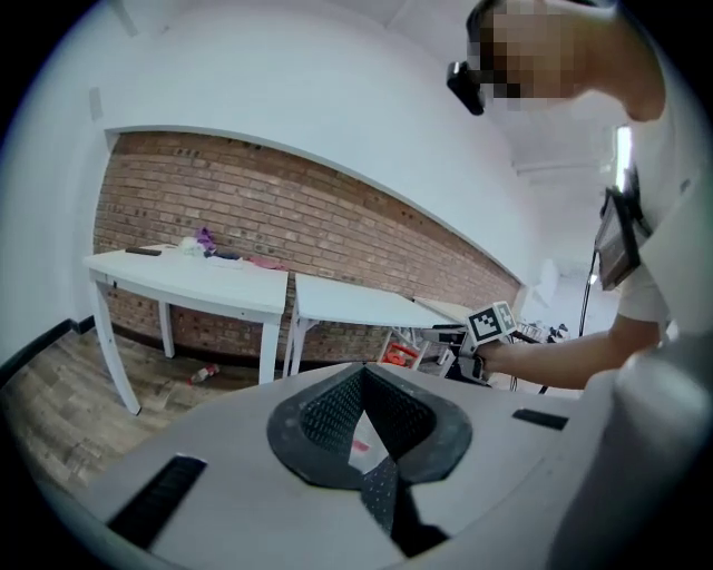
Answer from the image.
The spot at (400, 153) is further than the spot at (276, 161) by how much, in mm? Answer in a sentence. That's about 125 millimetres.
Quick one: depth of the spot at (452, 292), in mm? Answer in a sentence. The depth is 1648 millimetres.
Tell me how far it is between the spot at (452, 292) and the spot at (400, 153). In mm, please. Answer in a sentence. I get 1388 millimetres.
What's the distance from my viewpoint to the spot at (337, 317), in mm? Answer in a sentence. I'd say 529 millimetres.
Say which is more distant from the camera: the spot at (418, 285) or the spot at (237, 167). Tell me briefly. The spot at (418, 285), by depth.
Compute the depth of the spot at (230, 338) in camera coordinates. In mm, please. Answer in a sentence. I'd say 928 millimetres.
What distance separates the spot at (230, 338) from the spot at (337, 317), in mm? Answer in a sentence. I get 917 millimetres.
